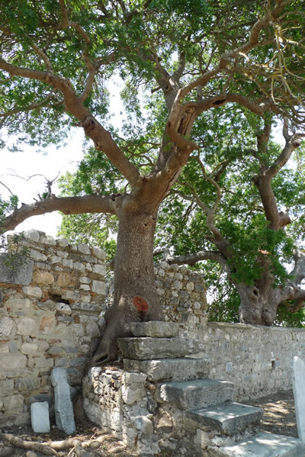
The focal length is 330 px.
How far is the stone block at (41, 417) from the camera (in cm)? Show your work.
Opposite edges: (39, 401), (41, 433)
Actual size ≈ 37.5 cm
Apparent size = √((41 − 39)² + (433 − 401)²) = 32 px
Distance from the camera = focal length × actual size / apparent size = 330 × 37.5 / 32 = 386.7 cm
